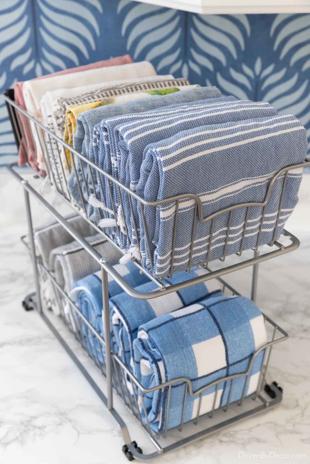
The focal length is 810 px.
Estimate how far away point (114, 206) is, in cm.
98.5
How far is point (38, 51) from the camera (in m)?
1.422
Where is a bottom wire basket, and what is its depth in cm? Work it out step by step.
Location: (138, 392)
Edges: (23, 303), (273, 405)
Span in the image = sqrt((273 - 23)^2 + (405 - 303)^2) = 270 px
True span ≈ 40.4 cm
Distance from the camera = focal length * true span / span in the image = 810 * 40.4 / 270 = 121.2 cm
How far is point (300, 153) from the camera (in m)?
0.966
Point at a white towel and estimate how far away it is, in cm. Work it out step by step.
Location: (74, 81)
Edges: (25, 106), (147, 61)
Span in the image = sqrt((147 - 25)^2 + (106 - 61)^2) = 130 px
True span ≈ 18.5 cm
Distance from the camera = focal length * true span / span in the image = 810 * 18.5 / 130 = 115.3 cm
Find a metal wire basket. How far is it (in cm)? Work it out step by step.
Location: (93, 338)
Edges: (9, 90), (224, 424)
Span in the image = sqrt((224 - 9)^2 + (424 - 90)^2) = 397 px
True span ≈ 57.3 cm
Distance from the camera = focal length * true span / span in the image = 810 * 57.3 / 397 = 116.9 cm
